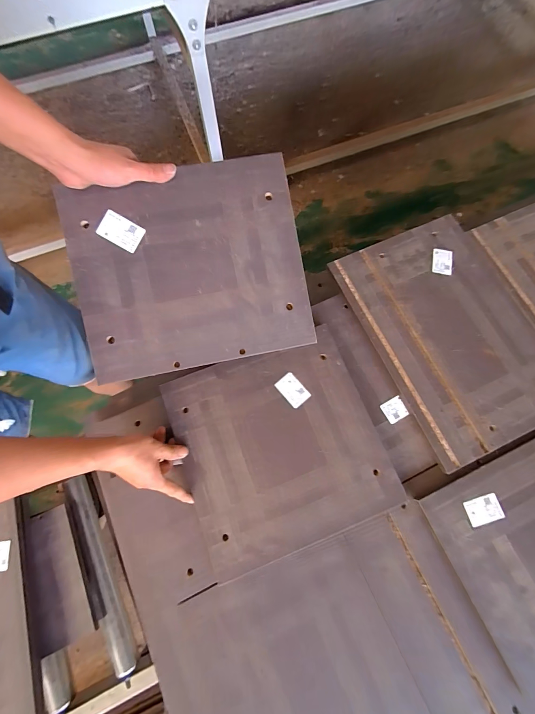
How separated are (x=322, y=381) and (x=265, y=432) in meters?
0.14

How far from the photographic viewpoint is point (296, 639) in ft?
1.59

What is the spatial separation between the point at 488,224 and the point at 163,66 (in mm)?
1814

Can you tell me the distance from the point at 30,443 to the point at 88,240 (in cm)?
28.9

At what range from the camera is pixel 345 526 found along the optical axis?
0.52 metres

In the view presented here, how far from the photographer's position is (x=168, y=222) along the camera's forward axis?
1.478 ft

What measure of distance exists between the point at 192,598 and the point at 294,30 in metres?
2.46

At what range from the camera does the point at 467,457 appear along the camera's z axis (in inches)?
21.57

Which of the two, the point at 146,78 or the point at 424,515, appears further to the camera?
the point at 146,78

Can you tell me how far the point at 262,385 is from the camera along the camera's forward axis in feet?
1.91

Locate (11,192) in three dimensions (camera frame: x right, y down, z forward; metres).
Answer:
(-1.238, -0.794, 1.457)

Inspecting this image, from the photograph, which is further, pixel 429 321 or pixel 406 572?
pixel 429 321

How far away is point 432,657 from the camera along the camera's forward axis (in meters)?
0.48

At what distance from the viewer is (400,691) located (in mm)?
464

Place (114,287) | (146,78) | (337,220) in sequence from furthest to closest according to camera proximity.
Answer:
(146,78), (337,220), (114,287)

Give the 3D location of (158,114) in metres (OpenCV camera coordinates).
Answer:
(-0.573, -1.276, 1.589)

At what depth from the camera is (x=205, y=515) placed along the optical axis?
1.701 ft

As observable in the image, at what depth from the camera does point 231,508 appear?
1.707ft

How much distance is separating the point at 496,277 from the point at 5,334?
945 mm

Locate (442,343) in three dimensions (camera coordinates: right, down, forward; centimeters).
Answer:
(35.2, -2.7, 60.7)

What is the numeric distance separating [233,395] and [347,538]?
1.041ft

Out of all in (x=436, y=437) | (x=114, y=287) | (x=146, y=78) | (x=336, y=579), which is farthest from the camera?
(x=146, y=78)

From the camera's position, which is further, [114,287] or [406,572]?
[406,572]
